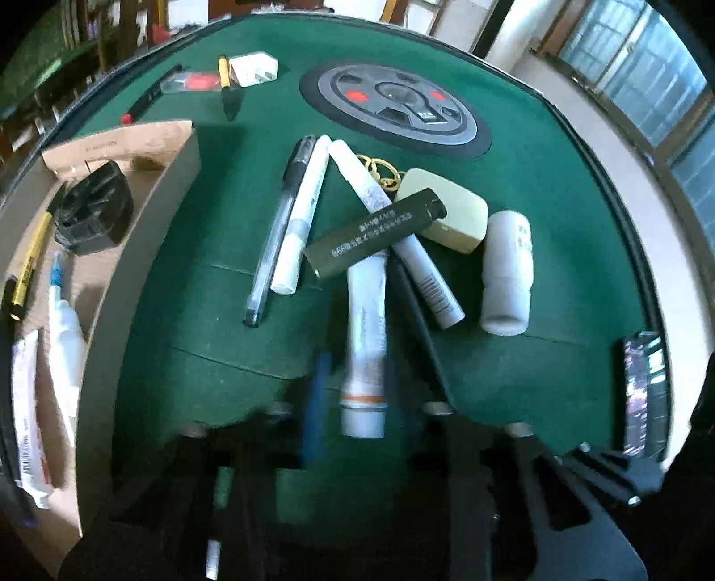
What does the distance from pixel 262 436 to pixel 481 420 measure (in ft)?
0.39

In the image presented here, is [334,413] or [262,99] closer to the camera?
[334,413]

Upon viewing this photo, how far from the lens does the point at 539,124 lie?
35.0 cm

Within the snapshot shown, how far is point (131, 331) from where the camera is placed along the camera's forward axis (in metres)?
0.11

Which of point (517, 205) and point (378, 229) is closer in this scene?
point (378, 229)

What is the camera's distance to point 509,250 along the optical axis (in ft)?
0.47

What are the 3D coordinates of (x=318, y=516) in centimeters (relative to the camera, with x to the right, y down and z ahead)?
(-1.7, 10.3, 9.6)

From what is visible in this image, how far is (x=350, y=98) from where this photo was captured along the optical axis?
0.23 metres

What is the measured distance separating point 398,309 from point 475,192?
135mm

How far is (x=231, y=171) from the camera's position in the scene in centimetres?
16.2

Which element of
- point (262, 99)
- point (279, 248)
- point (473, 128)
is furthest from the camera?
point (473, 128)

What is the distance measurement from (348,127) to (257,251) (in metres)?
0.14

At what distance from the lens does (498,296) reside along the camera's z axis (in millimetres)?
136

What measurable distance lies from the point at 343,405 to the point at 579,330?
20.2cm

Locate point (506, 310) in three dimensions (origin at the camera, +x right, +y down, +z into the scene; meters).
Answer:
(0.081, 0.009, 0.131)

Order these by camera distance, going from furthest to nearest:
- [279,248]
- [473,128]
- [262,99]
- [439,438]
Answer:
[473,128] > [262,99] > [279,248] > [439,438]

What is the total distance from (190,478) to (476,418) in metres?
0.14

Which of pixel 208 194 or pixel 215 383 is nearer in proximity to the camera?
pixel 215 383

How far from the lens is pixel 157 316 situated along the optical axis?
0.12m

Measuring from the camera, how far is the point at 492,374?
0.465ft

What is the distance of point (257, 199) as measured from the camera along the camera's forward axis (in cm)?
15.7

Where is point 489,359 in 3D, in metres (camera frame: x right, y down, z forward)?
(0.079, 0.039, 0.145)

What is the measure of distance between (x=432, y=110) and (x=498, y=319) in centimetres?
24.8
